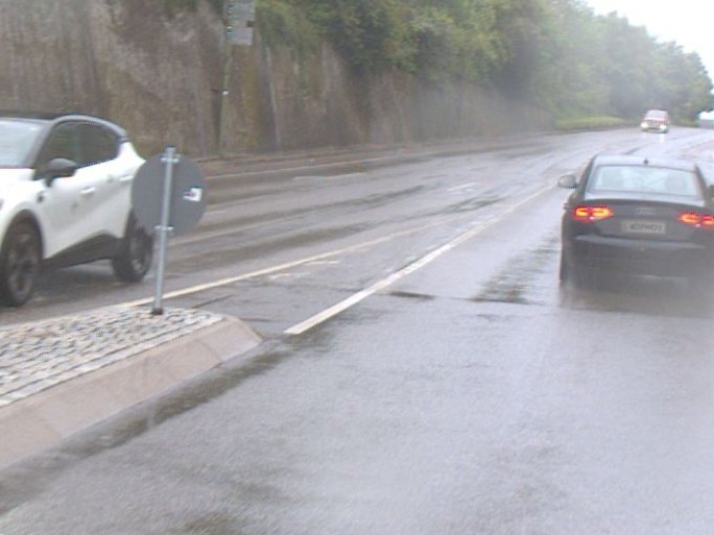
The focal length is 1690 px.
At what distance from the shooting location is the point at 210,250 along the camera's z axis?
63.2 ft

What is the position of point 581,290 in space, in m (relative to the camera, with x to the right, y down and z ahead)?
(2.32, 0.22, 17.58)

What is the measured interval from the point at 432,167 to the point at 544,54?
37.6 meters

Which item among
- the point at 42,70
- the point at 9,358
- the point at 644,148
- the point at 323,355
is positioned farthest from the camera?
the point at 42,70

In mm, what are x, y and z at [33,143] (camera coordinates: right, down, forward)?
(-3251, -1182, 16781)

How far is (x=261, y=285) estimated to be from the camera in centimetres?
1609

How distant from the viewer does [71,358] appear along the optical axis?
32.1 ft

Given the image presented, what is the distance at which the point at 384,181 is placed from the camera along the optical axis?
35726 mm

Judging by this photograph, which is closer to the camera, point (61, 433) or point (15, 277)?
point (61, 433)

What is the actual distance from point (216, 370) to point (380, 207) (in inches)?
706

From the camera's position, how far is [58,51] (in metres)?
31.8

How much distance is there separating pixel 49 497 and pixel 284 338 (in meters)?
5.17

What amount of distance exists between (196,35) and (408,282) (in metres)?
23.5

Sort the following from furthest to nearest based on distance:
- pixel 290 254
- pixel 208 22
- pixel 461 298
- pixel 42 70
pixel 208 22
pixel 42 70
pixel 290 254
pixel 461 298

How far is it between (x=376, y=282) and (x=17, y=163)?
4172 millimetres

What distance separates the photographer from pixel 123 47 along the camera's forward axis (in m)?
34.9

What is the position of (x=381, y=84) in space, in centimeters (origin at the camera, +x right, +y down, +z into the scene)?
(83, -588, 5691)

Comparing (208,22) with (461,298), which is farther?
(208,22)

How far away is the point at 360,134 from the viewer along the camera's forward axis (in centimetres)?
5320

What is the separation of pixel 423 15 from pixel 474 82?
35.8 ft

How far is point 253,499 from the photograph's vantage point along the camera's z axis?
7.22 metres

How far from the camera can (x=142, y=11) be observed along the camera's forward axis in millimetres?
36363

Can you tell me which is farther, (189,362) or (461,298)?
(461,298)
